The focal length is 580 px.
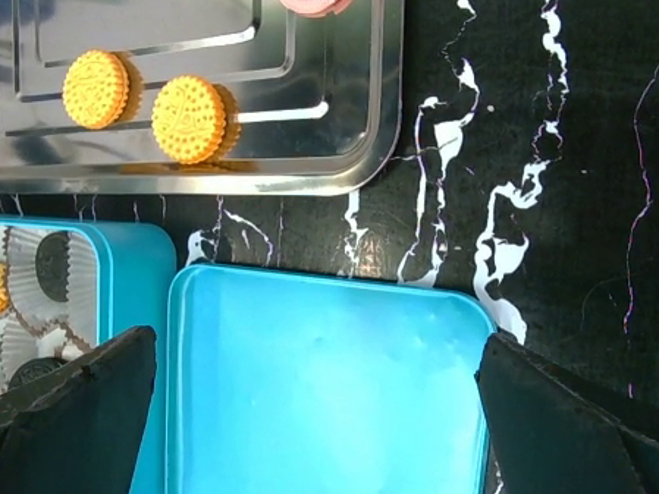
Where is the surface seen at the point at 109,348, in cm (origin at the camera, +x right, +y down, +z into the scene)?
(-5.0, 2.3, 12.8)

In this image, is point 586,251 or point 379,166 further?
point 379,166

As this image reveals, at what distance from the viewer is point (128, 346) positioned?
13.1cm

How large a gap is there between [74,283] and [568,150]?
0.279 m

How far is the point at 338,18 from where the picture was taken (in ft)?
0.974

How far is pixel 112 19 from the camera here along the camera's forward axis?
361mm

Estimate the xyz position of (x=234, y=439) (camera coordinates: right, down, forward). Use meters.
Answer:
(-0.056, 0.113, 0.332)

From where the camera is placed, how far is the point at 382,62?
0.928 feet

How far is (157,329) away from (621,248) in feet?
0.809

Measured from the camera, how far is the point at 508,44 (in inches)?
10.37

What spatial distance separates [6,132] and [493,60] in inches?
13.22

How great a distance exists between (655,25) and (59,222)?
11.89 inches

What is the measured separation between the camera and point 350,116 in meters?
0.296

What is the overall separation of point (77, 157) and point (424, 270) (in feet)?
0.801

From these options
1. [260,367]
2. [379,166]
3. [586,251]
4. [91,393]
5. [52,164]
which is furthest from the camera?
[52,164]

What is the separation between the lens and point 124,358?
0.126m

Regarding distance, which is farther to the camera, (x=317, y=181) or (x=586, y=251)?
(x=317, y=181)

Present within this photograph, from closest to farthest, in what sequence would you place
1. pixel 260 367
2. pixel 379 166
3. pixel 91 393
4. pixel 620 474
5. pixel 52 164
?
pixel 620 474
pixel 91 393
pixel 379 166
pixel 260 367
pixel 52 164

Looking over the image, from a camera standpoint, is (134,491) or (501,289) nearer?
(501,289)

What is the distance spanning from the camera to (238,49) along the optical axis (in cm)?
32.2

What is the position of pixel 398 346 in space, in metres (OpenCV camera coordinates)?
(0.034, 0.050, 0.288)

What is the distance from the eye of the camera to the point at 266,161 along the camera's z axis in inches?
12.47

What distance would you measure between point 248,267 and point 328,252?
0.163ft
